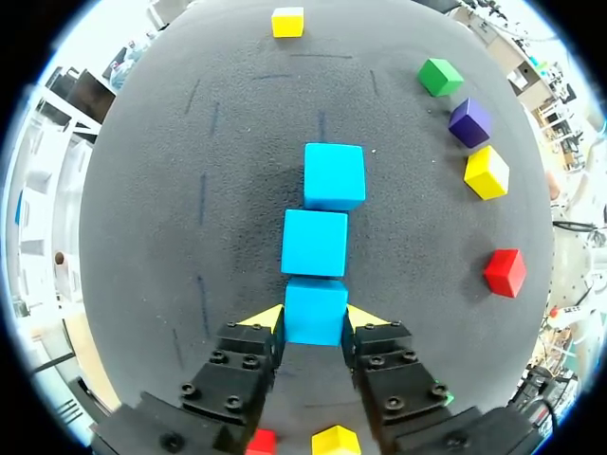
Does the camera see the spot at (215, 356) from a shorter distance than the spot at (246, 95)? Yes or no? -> Yes
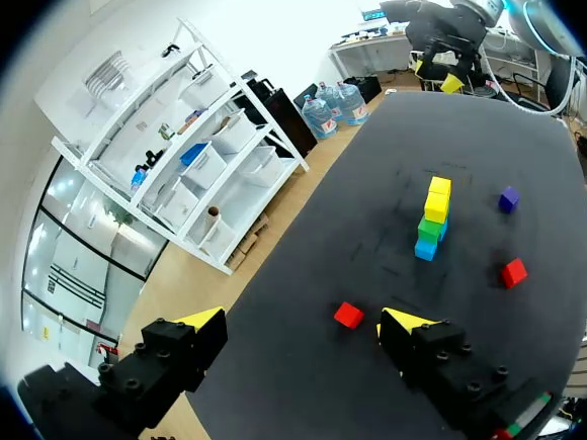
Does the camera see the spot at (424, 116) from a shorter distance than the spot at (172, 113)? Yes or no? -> Yes
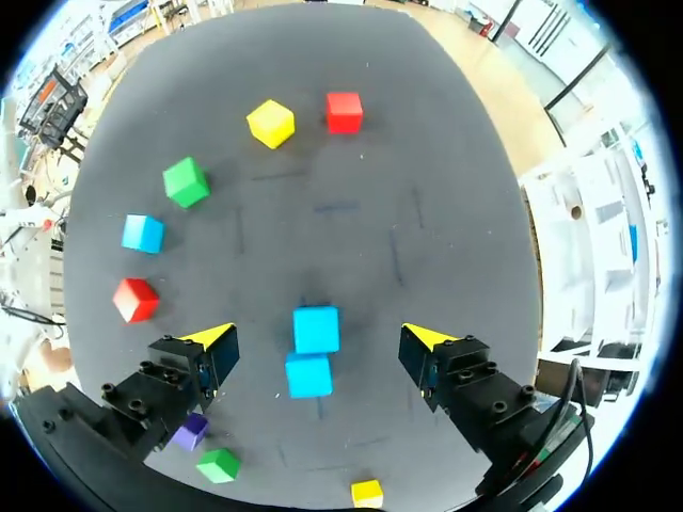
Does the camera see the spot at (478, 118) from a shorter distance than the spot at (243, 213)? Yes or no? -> No
